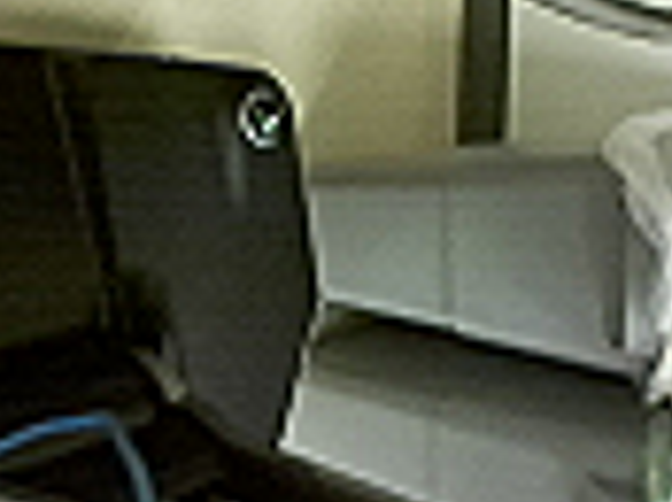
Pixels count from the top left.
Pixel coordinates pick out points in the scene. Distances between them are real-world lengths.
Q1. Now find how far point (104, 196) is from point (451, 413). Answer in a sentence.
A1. The estimated distance from point (104, 196) to point (451, 413) is 510 millimeters.

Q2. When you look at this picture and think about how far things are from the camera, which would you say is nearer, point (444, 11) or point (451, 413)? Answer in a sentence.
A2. Between point (444, 11) and point (451, 413), the one closer to the camera is point (451, 413).

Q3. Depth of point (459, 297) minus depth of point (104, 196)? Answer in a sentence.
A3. Subtracting the depth of point (104, 196) from that of point (459, 297) gives 306 millimeters.

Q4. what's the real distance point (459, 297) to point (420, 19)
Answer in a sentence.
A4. The distance from point (459, 297) to point (420, 19) is 640 millimeters.

